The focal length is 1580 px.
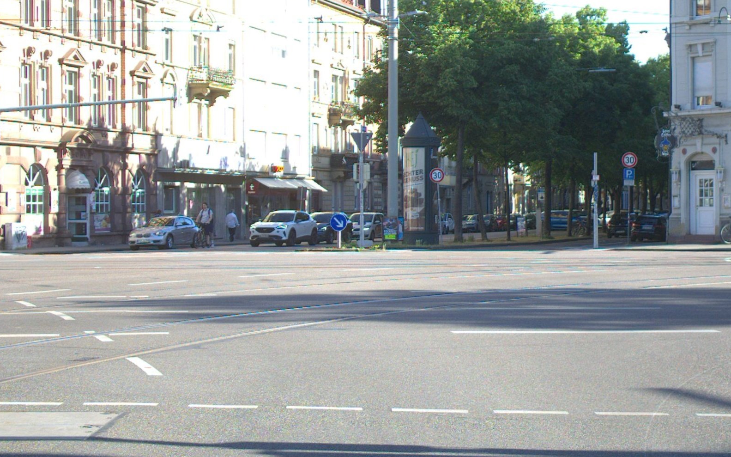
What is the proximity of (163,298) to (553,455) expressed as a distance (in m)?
13.9

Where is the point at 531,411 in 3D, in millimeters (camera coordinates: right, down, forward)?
(1163, 1274, 11047)

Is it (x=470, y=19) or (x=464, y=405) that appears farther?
(x=470, y=19)

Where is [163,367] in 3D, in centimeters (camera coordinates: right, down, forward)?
(-170, 116, 1334)

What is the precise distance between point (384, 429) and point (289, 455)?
1143mm

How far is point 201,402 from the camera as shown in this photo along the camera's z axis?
443 inches

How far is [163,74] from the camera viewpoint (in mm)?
75608

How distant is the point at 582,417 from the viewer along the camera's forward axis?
10.7 m

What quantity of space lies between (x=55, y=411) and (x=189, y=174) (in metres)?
68.5

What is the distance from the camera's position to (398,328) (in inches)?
686

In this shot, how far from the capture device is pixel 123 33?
7258cm

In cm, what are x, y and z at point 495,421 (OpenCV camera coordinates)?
(87, 128, 1062)

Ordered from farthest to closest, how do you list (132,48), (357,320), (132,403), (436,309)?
(132,48), (436,309), (357,320), (132,403)

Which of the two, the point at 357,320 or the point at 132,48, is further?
the point at 132,48

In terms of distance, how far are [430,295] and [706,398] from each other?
442 inches

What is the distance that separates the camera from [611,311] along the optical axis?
65.3 feet

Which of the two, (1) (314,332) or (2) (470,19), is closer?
(1) (314,332)

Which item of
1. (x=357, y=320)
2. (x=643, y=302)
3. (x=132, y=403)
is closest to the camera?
(x=132, y=403)

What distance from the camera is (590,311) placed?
19977 mm

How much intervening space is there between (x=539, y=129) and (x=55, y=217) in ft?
80.0

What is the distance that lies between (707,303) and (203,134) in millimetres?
60333

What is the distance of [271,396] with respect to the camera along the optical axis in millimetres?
11518

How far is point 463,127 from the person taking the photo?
240 ft
